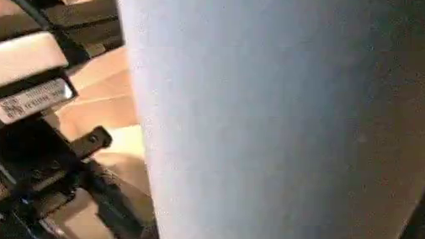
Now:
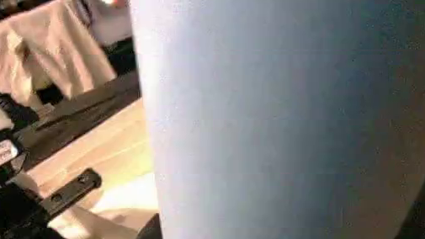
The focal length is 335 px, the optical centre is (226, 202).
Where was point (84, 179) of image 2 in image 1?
[94, 137]
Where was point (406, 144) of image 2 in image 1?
on the gripper
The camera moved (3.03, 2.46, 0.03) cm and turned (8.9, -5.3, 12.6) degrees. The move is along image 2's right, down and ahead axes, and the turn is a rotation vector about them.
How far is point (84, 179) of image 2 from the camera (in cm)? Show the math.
Same point in image 1: (94, 137)
Lens distortion: small
Without the rotation = (94, 137) rotated by (-8.9, 5.3, -12.6) degrees = (125, 216)
Shift in x = 125 - 84 = 41 px
Pixels from centre = 125 - 226 = -101 px
Depth = (focal length * move right - pixels from centre * move ahead) / shift = (335 * 3.03 - (-101) * 0.03) / 41 = (1015.05 - (-3.03)) / 41 = 1018.08 / 41 = 24.8 cm
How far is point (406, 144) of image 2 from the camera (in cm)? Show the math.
Same point in image 1: it moves with the camera, so can't triangulate
Depth by eye: about 4.3 cm
